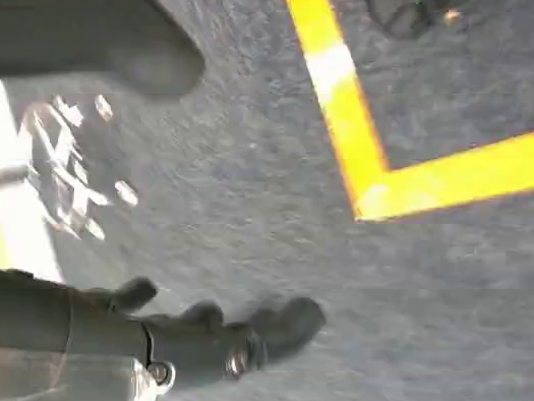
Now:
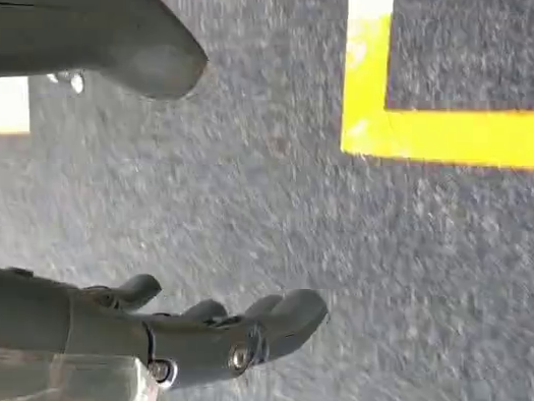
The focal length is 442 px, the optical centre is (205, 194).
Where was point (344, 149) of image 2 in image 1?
[360, 218]
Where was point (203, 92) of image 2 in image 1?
[212, 202]
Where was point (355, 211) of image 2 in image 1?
[396, 272]
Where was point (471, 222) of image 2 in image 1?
[517, 250]
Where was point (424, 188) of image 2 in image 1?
[454, 232]
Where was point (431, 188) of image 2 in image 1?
[461, 230]
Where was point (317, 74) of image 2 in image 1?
[313, 159]
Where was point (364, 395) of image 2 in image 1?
out of view
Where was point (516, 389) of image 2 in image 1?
out of view
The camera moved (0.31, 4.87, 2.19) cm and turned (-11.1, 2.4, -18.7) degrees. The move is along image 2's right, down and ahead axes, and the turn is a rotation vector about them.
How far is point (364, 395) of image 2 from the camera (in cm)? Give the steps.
Match in image 1: out of view, so can't triangulate
Depth by eye ≈ 74.0 cm
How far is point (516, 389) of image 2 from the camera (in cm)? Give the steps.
Match in image 1: out of view, so can't triangulate
Depth by eye ≈ 57.6 cm
